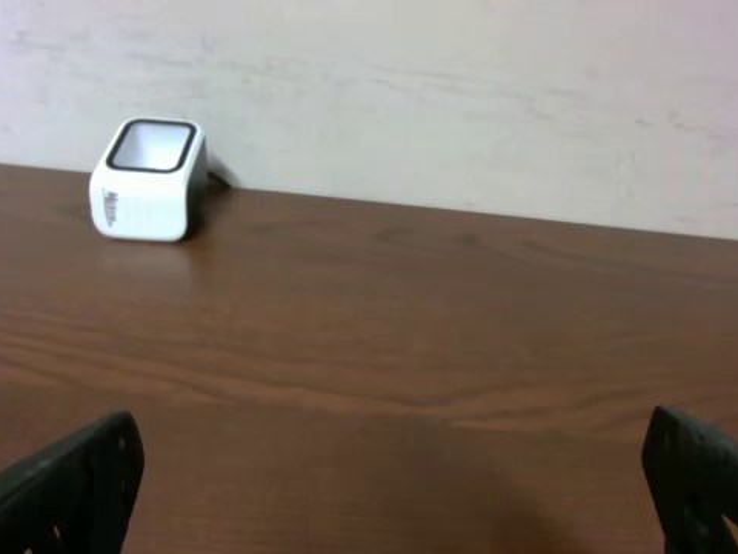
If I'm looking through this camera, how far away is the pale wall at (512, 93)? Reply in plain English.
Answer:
Roughly 534mm.
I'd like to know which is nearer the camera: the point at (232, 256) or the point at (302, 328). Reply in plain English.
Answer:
The point at (302, 328) is closer to the camera.
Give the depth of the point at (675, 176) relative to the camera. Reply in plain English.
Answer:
Depth: 567mm.
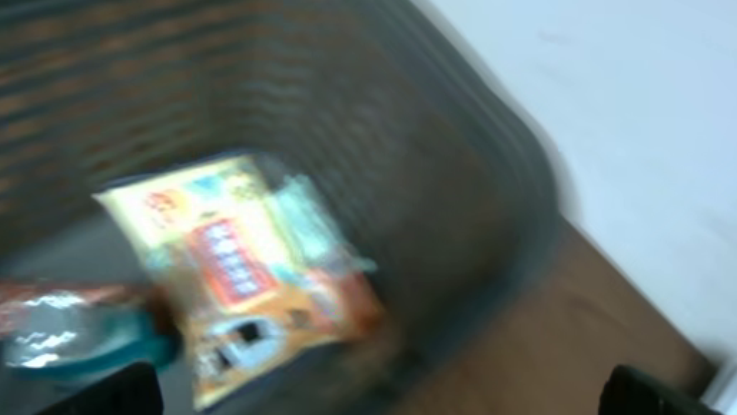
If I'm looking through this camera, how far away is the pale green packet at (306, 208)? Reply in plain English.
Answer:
Roughly 477mm.
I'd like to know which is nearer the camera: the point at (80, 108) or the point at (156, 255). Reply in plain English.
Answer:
The point at (80, 108) is closer to the camera.
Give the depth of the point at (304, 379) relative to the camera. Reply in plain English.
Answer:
Depth: 414mm.
